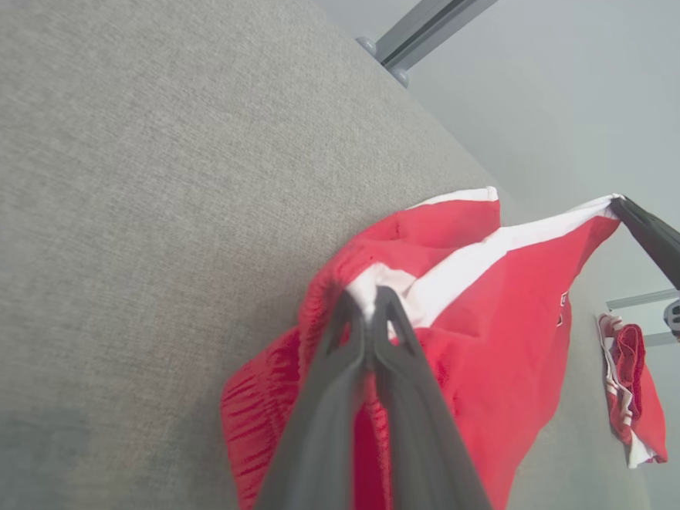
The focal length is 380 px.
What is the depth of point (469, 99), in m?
0.632
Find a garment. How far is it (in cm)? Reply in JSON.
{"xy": [631, 391], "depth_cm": 44.9}
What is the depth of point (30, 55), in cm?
12.6
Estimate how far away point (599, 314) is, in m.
0.536
